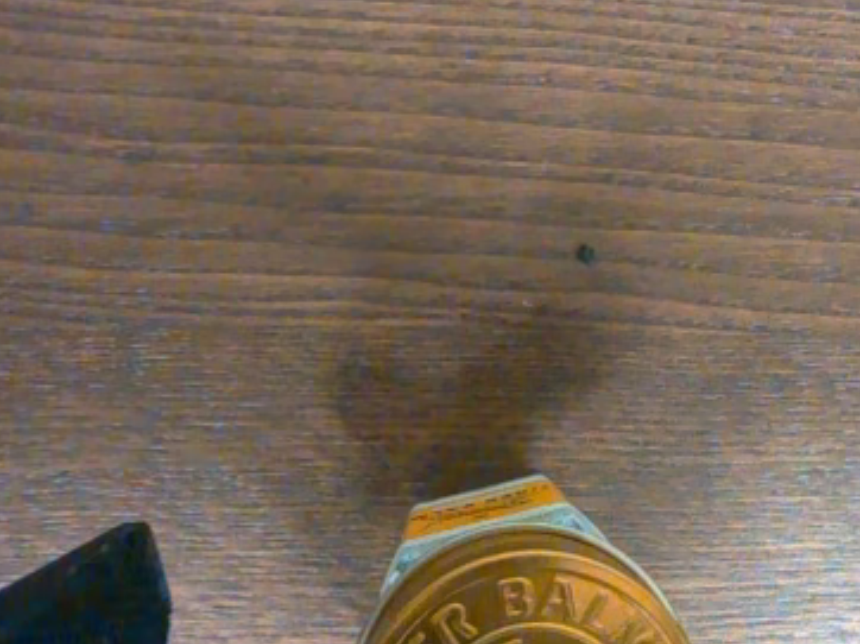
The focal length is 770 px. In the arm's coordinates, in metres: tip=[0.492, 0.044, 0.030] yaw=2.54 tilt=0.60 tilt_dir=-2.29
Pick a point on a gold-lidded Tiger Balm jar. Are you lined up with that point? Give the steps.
Gold-lidded Tiger Balm jar: pixel (523, 628)
Spot straight below the gripper: (534, 561)
Error right in the picture ≈ -0.002 m
Error up in the picture ≈ -0.004 m
Picture right, in the arm's axes = (cos(yaw), sin(yaw)) = (cos(2.54), sin(2.54)) = (-0.824, 0.566)
Picture up, in the arm's axes = (-sin(yaw), cos(yaw)) = (-0.566, -0.824)
Move = error right × picture right + error up × picture up = -0.002 × (-0.824, 0.566) + (-0.004) × (-0.566, -0.824) = (0.004, 0.002) m
Goal = tip + move = (0.492, 0.044) + (0.004, 0.002) = (0.496, 0.046) m
Length of the move = √(0.004² + 0.002²) = 0.004 m
Lined up (within 0.02 m)? 0.004 < 0.02, so yes
